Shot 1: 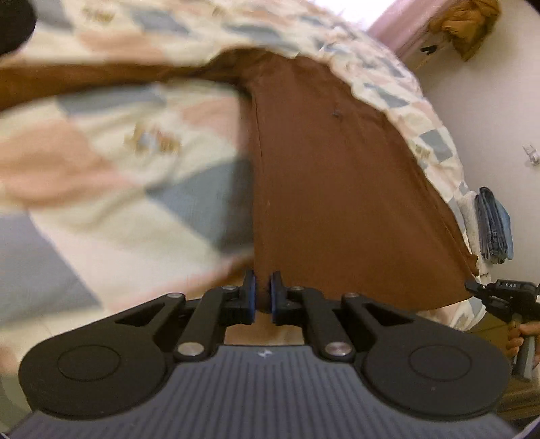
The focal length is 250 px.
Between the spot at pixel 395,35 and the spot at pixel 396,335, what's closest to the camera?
The spot at pixel 396,335
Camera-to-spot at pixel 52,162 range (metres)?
0.18m
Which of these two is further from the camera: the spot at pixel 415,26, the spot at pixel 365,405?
The spot at pixel 415,26
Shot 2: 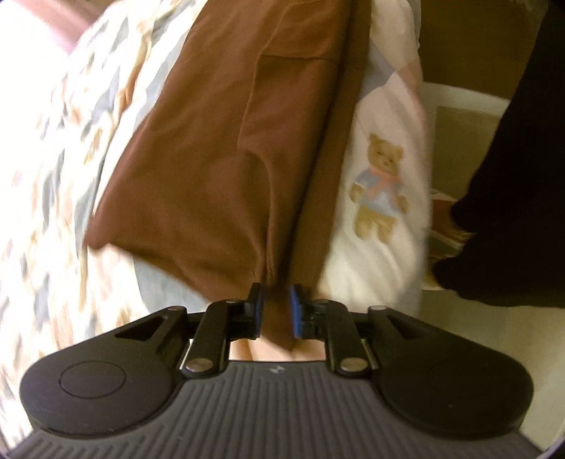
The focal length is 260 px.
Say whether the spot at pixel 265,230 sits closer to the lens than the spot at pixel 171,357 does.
No
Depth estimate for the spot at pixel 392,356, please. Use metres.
0.06m
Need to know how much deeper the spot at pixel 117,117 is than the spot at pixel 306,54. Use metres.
0.19m
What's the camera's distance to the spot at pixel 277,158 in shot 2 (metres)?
0.18m
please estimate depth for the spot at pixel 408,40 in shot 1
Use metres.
1.37m
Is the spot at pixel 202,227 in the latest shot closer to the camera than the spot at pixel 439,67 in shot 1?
Yes
